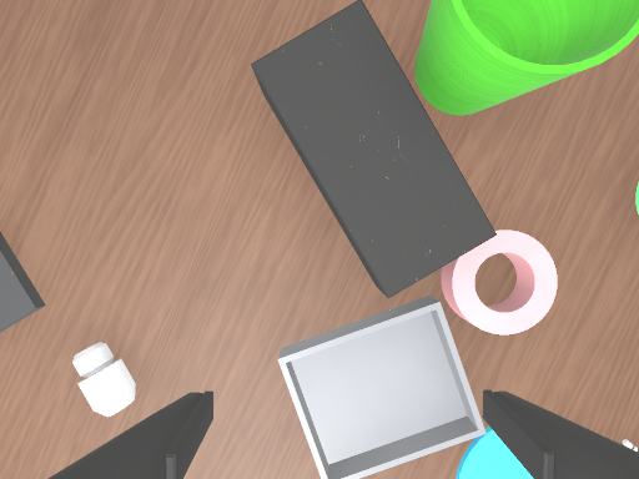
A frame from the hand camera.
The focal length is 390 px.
Query: point x=261, y=299 further than 5 inches from cam
Yes or no?
Result: Yes
Query: is the cup at x=522, y=31 closer than 10 inches to the camera
Yes or no?
Result: Yes
Query: Which is the more faraway one, the box at x=372, y=150 or the tray at x=381, y=391? Reply in plain English.
Result: The tray is more distant.
Query: How far away from the viewer does the plug at x=104, y=379 sit? Reply in plain English.
Result: 8.0 inches or so.
Query: Let me know the depth of point x=406, y=167. Reply in plain English.
Result: About 7.0 inches.
Query: Give the depth of point x=239, y=326 relative to the camera. Reply in plain English.
Result: It's roughly 8.8 inches from the lens.
